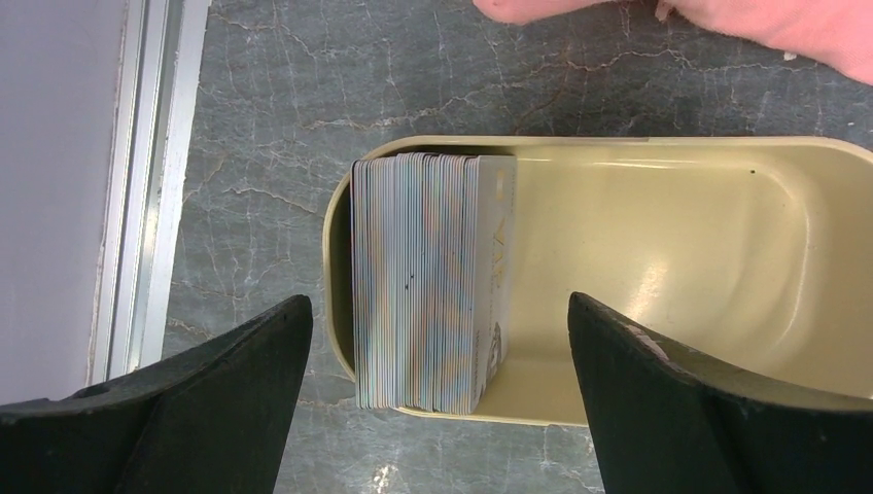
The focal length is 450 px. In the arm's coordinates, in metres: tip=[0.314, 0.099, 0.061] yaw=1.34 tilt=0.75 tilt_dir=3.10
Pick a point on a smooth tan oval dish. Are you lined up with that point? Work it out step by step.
Smooth tan oval dish: pixel (707, 231)
Where the gripper would land if it went straight down: (437, 303)
Gap right in the picture: about 0.101 m
Gap up in the picture: about 0.021 m
Picture right, in the arm's axes = (cos(yaw), sin(yaw)) = (cos(1.34), sin(1.34)) = (0.229, 0.973)
Picture up, in the arm's axes = (-sin(yaw), cos(yaw)) = (-0.973, 0.229)
Move = gap right * picture right + gap up * picture up = 0.101 * (0.229, 0.973) + 0.021 * (-0.973, 0.229) = (0.003, 0.103) m
New position = tip + move = (0.314, 0.099) + (0.003, 0.103) = (0.317, 0.202) m
Length of the move = sqrt(0.003^2 + 0.103^2) = 0.103 m
Lined up (within 0.02 m)? 0.103 >= 0.02, so no
